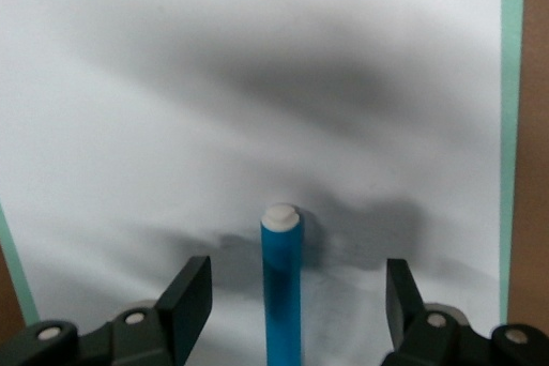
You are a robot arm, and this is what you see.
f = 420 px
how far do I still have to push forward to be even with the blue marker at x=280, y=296 6 mm from the fingertips.
